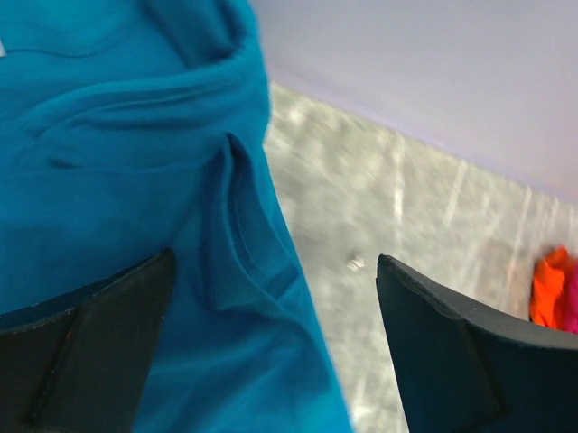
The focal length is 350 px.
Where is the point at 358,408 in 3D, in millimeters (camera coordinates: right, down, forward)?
(48, 129, 240)

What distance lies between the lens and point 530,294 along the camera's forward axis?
0.41m

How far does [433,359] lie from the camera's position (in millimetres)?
90

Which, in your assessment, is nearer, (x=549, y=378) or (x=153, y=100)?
(x=549, y=378)

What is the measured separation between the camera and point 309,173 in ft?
0.65

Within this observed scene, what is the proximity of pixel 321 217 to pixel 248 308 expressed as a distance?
69 millimetres

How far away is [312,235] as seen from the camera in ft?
0.67

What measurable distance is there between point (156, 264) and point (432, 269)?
0.735 ft

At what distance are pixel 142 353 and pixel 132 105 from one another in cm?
9.0

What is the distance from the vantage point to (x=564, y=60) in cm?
15.9

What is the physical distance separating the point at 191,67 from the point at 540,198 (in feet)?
1.41

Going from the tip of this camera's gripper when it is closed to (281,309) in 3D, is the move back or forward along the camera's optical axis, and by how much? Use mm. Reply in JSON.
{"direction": "forward", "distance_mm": 29}

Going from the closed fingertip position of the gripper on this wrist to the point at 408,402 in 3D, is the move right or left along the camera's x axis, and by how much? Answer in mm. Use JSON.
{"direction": "right", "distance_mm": 43}

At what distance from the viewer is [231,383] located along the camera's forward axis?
0.535 feet

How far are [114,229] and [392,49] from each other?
5.51 inches

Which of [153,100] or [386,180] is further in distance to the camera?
[386,180]

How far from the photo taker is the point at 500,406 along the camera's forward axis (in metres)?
0.06

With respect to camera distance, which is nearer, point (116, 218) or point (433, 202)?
point (116, 218)

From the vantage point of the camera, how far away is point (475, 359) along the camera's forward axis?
0.228 feet

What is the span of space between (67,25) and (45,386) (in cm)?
11.6

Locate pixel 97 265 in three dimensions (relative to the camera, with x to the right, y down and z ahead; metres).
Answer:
(-0.072, 0.018, 0.134)

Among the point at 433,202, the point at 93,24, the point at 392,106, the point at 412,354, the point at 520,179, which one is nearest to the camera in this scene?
the point at 412,354

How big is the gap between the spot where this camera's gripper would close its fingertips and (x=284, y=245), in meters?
0.04

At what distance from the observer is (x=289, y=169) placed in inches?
7.51

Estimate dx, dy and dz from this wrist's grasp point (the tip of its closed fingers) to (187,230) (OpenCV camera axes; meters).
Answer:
(-0.038, -0.013, 0.005)

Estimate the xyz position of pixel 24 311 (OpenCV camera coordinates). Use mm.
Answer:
(-64, 23, 85)

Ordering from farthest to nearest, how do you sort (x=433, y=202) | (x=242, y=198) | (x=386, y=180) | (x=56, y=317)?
(x=433, y=202), (x=386, y=180), (x=242, y=198), (x=56, y=317)
